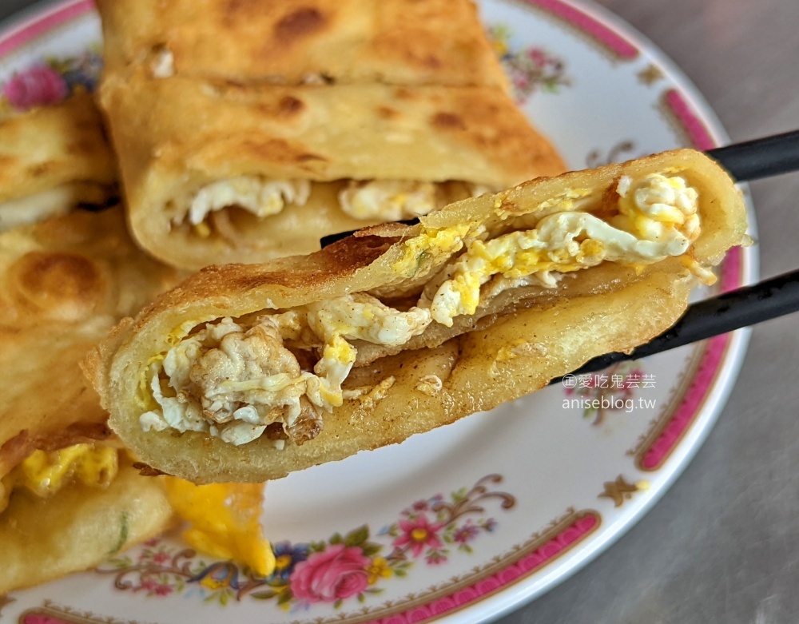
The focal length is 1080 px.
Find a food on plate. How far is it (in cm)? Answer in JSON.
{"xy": [412, 318], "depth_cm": 15.9}
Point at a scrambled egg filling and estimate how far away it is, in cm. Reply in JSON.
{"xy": [288, 342], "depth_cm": 16.4}
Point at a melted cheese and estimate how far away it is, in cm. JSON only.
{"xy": [224, 521], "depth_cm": 21.3}
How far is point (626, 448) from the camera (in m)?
0.213
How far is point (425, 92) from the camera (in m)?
0.249
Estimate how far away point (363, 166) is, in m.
0.232
